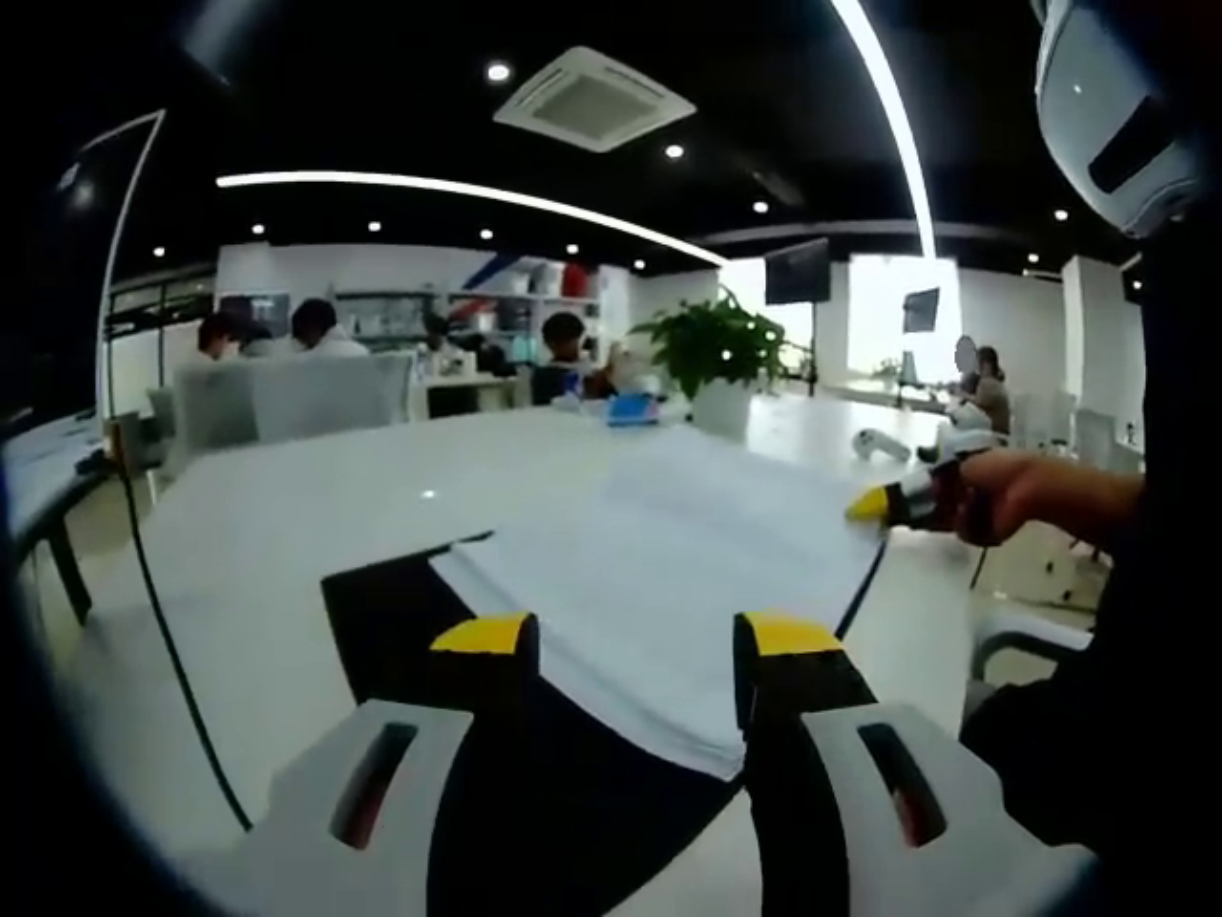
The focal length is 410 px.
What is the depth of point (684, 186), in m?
3.821
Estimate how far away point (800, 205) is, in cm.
394.8
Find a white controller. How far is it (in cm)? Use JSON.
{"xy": [871, 440], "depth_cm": 70.3}
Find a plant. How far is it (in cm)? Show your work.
Pixel: (707, 342)
Opposite edges: (699, 303), (724, 379)
Span in the image = sqrt((724 - 699)**2 + (379 - 303)**2) = 80 px
Physical span ~ 17.5 cm
Depth = focal length * physical span / span in the image = 410 * 17.5 / 80 = 89.7 cm
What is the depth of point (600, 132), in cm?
212.6
